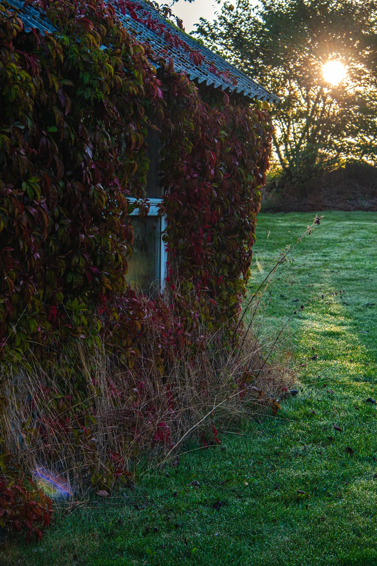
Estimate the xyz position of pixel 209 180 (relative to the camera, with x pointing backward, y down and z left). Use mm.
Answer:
(-5590, -1117, -233)

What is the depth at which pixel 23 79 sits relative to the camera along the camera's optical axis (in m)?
3.35

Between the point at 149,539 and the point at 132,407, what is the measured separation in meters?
1.17

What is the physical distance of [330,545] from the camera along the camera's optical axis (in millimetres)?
3338

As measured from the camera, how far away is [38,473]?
3672mm

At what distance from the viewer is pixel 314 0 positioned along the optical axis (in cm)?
2555

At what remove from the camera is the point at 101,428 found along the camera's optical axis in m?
4.02

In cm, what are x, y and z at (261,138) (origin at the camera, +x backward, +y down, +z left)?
(-644, -182, -92)

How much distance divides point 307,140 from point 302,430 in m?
24.3

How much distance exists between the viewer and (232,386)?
5.25 m

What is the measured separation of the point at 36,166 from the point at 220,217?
2.77 metres

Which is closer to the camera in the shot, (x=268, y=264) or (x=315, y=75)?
(x=268, y=264)

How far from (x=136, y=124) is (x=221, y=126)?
1474mm

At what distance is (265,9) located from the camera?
26891 millimetres

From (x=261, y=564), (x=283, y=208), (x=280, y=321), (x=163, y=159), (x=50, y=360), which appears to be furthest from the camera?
(x=283, y=208)

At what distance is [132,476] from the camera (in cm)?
402

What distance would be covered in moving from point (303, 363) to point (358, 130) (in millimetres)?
23117

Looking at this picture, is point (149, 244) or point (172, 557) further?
point (149, 244)

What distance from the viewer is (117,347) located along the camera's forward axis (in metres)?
4.53

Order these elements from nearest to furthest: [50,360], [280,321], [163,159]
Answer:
1. [50,360]
2. [163,159]
3. [280,321]

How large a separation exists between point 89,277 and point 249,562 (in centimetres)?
228

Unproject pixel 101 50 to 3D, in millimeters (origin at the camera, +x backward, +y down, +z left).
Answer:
(-3816, -1735, 653)

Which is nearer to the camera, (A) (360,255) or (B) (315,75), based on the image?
(A) (360,255)
